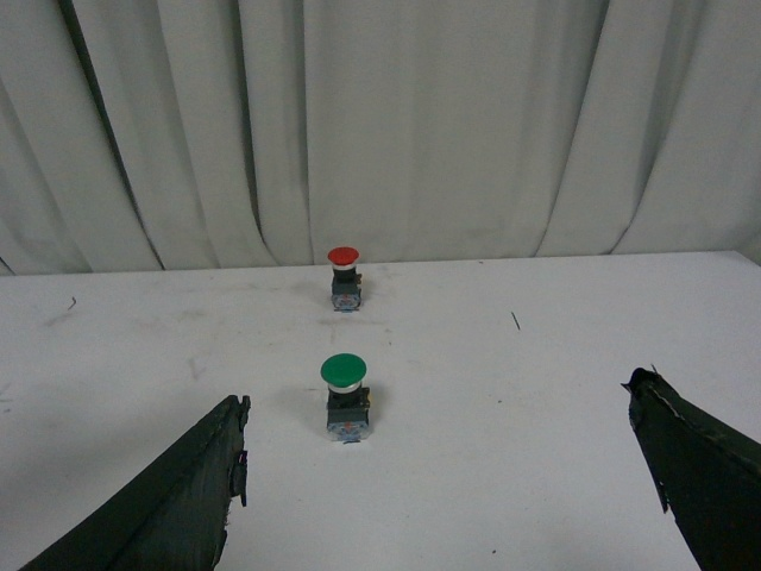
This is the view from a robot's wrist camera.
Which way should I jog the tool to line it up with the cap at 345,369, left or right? left
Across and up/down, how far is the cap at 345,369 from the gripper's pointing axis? 3.9cm to the left, 19.0cm down
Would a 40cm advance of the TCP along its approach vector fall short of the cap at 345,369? no
